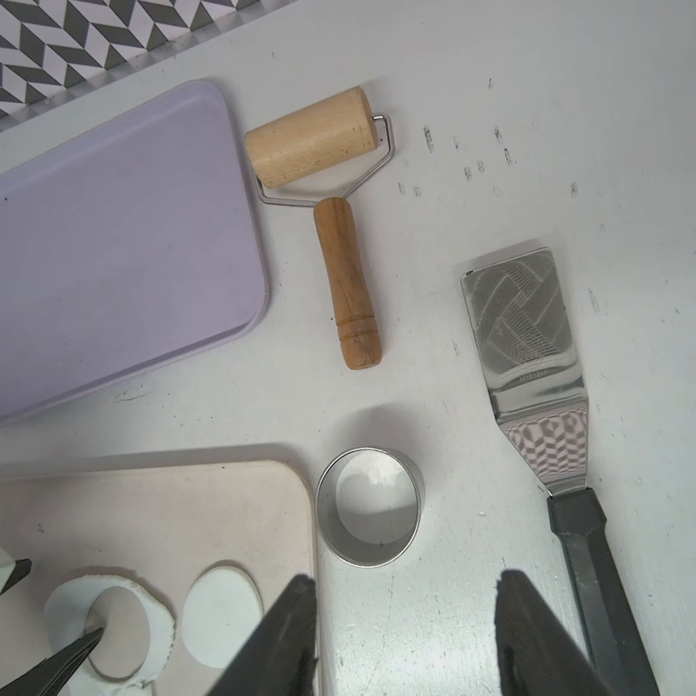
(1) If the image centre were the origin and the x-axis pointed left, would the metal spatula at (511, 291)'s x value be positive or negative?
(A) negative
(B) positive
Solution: A
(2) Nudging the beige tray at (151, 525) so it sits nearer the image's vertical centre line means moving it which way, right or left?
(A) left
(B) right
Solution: B
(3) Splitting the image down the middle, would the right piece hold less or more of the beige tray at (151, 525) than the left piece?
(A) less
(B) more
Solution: A
